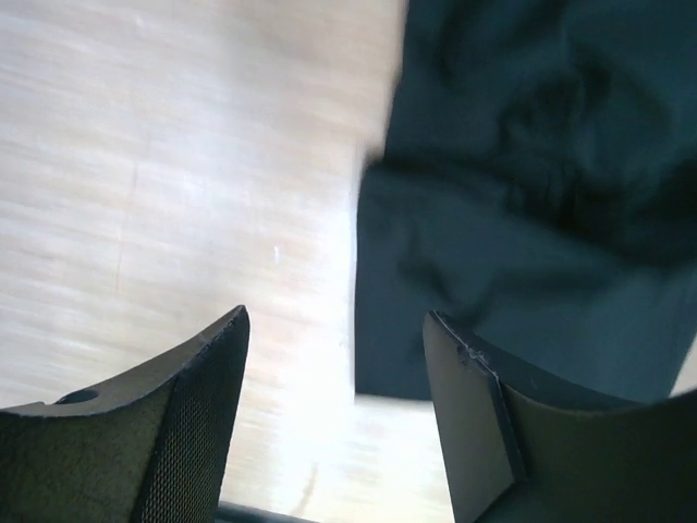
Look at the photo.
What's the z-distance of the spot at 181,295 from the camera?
About 12.7 inches from the camera.
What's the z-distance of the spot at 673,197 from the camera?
About 9.6 inches from the camera.
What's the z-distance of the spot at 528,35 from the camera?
About 8.6 inches from the camera.
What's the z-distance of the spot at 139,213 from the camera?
About 11.5 inches from the camera.
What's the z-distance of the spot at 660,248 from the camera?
About 10.3 inches from the camera.
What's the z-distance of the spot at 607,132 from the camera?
About 9.2 inches from the camera.
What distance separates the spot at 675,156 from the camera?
The spot at 675,156 sits about 9.2 inches away.
